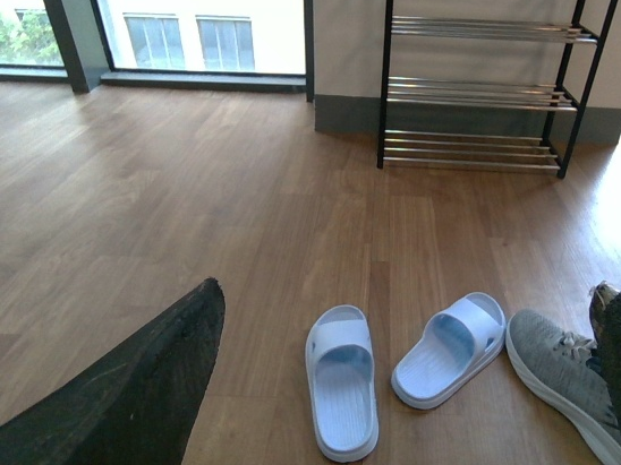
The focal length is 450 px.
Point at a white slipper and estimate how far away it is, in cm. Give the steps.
Location: (461, 341)
Opposite edges: (426, 325), (471, 377)
Apparent size = sqrt((471 - 426)^2 + (377 - 325)^2) = 69 px
True size ≈ 9.8 cm
Depth = focal length * true size / apparent size = 450 * 9.8 / 69 = 63.9 cm
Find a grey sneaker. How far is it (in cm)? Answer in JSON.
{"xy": [555, 363], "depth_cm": 64.4}
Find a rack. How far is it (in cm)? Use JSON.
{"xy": [426, 148], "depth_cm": 129.6}
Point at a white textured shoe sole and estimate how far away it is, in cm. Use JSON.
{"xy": [595, 436], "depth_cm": 57.4}
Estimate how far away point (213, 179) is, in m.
1.146
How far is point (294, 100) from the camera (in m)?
1.636
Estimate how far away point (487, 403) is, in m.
0.638
